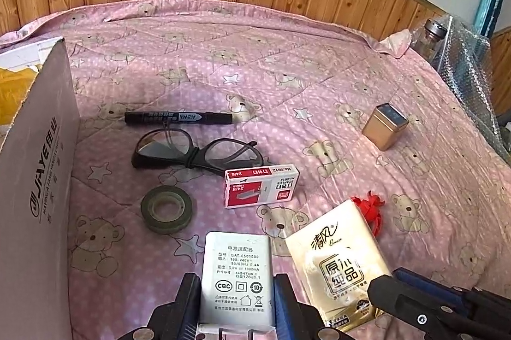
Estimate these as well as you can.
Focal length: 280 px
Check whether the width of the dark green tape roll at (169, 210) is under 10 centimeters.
Yes
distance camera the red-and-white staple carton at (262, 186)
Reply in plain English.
The red-and-white staple carton at (262, 186) lies at roughly 25.9 centimeters from the camera.
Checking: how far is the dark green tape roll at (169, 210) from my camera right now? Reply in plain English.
The range from the camera to the dark green tape roll at (169, 210) is 25.4 centimeters.
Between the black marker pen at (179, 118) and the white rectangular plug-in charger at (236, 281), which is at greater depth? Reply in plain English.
Between the black marker pen at (179, 118) and the white rectangular plug-in charger at (236, 281), the greater distance from the camera belongs to the black marker pen.
